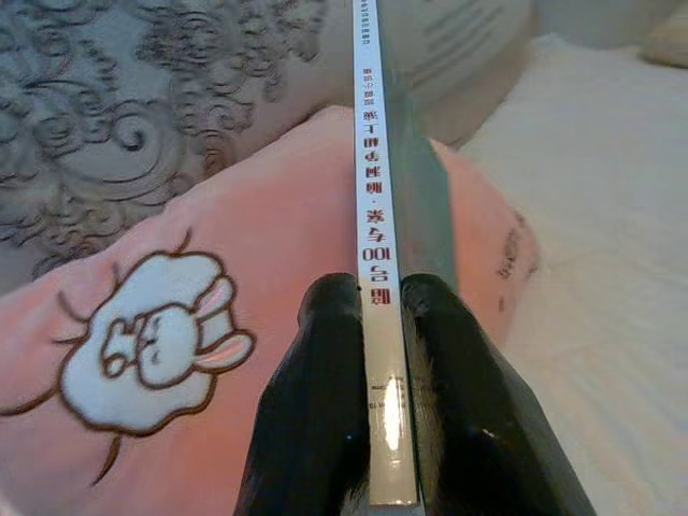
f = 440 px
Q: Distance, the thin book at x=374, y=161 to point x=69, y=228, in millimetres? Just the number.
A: 220
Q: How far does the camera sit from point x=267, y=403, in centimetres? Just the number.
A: 6.6
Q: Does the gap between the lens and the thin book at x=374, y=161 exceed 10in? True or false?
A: false
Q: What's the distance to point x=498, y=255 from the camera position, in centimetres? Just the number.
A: 31.8
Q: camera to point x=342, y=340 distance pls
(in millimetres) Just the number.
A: 71
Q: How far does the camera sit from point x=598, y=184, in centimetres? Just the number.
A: 56.7
